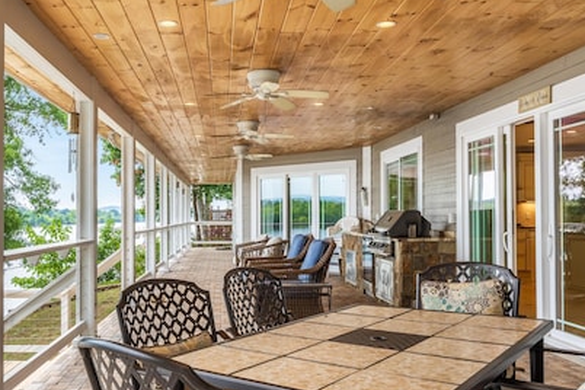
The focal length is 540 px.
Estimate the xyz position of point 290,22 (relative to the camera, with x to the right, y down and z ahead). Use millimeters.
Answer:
(-24, -1205, 3815)

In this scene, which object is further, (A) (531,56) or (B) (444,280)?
(A) (531,56)

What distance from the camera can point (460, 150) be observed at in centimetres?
700

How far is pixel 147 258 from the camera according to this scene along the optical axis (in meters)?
9.93

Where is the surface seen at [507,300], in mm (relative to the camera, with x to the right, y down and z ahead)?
(1233, 614, 3271)

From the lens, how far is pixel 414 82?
19.1ft

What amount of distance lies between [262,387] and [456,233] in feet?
19.5

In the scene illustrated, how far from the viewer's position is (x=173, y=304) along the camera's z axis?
101 inches

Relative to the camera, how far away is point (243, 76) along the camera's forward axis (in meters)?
5.30

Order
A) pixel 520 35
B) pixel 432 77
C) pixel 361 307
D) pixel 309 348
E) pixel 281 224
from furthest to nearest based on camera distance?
pixel 281 224 → pixel 432 77 → pixel 520 35 → pixel 361 307 → pixel 309 348

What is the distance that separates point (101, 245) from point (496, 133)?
9495 mm

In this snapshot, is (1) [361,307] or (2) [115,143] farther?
(2) [115,143]

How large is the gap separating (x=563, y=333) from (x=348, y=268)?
15.8 feet

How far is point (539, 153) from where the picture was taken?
542cm

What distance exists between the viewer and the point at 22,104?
6.94m

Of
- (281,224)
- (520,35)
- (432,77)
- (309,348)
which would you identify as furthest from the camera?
(281,224)

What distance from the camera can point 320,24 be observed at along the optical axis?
3.88 metres

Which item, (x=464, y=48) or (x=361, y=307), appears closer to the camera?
(x=361, y=307)

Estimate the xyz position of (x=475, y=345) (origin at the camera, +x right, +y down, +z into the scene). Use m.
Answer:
(0.68, 0.57, 2.11)

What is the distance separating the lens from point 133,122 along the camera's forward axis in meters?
7.56

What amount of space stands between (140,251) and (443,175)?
9.04 meters

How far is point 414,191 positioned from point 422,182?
0.45 meters

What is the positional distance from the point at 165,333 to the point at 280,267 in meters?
3.98
